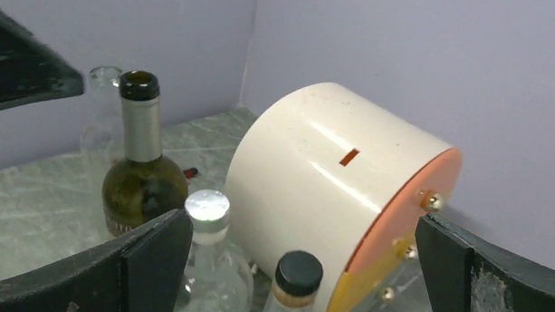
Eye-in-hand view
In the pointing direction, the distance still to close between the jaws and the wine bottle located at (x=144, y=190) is 12.1cm.
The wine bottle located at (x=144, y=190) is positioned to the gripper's left.
